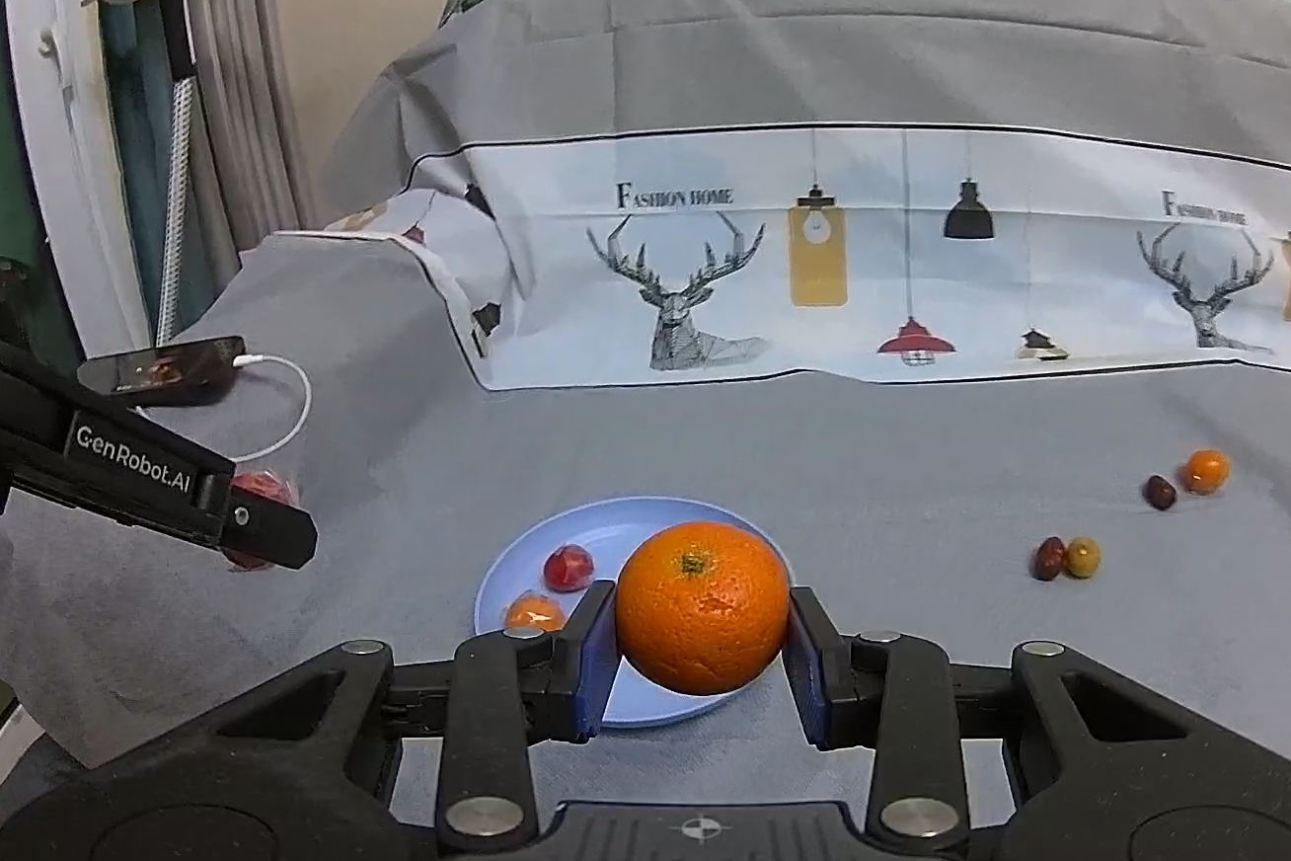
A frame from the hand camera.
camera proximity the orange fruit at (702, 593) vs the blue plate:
The orange fruit
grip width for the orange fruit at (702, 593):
3.0 centimetres
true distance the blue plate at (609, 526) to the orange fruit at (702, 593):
40.3 centimetres
